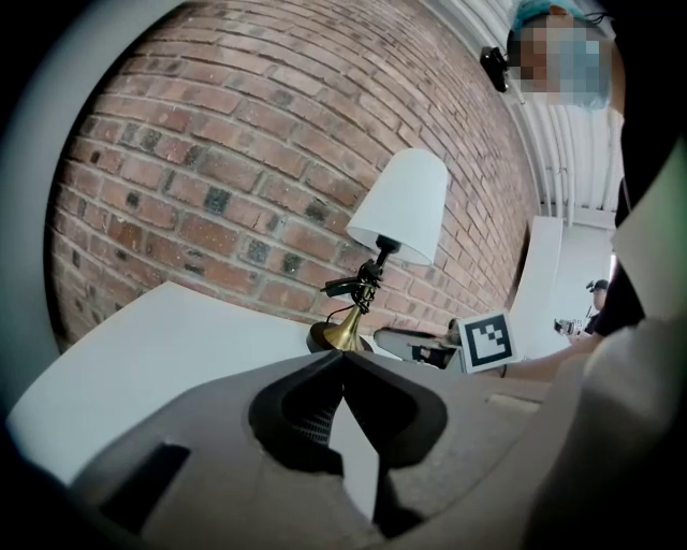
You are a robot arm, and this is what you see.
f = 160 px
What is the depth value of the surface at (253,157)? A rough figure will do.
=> The depth is 23 centimeters.
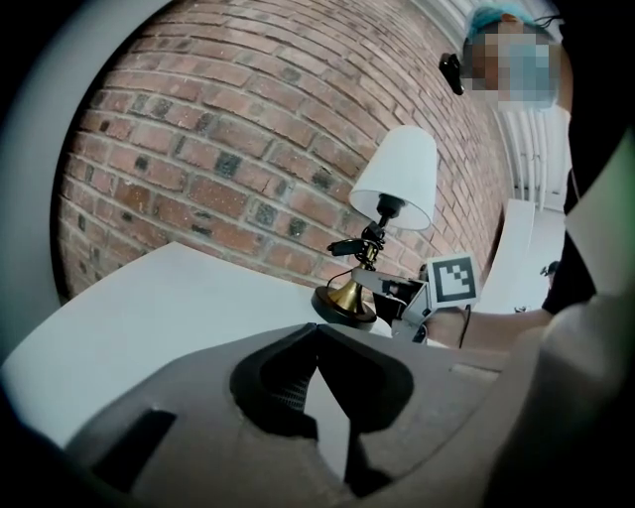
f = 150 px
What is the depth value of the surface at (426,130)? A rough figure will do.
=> The depth is 33 centimeters.
